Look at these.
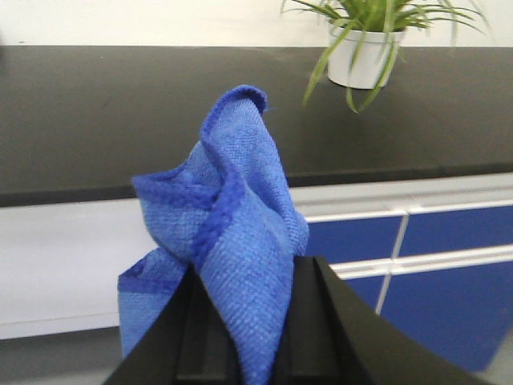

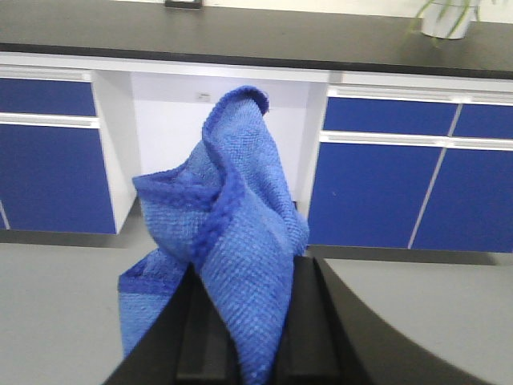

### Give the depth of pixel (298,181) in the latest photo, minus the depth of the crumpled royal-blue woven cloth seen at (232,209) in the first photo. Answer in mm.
1592

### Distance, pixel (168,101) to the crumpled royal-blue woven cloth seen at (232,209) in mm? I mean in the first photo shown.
752

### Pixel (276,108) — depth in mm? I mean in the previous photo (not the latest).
815

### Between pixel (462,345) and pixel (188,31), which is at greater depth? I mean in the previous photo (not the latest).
pixel (188,31)

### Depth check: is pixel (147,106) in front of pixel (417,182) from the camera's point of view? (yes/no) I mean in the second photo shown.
no

